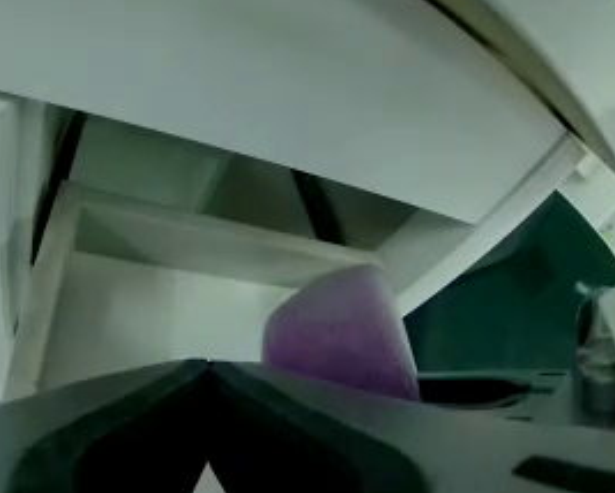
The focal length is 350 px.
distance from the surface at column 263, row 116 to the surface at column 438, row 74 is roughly 8 centimetres
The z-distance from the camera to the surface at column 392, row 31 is 12 centimetres.
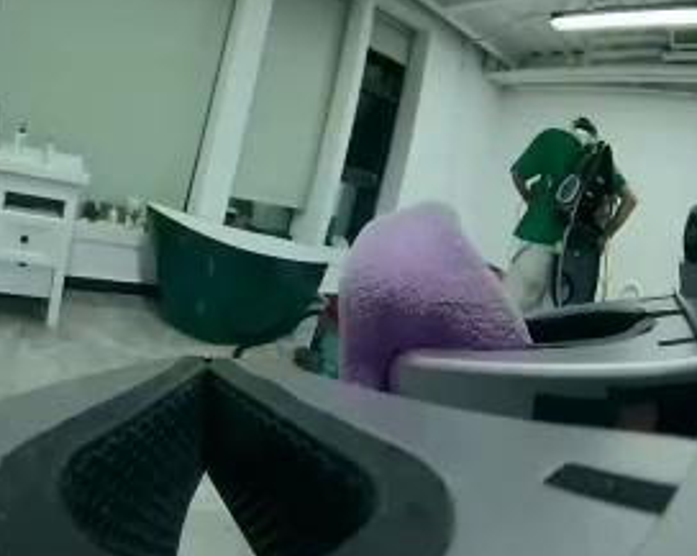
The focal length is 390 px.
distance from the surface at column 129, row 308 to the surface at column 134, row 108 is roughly 123 centimetres
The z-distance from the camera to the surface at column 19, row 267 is 130 centimetres.
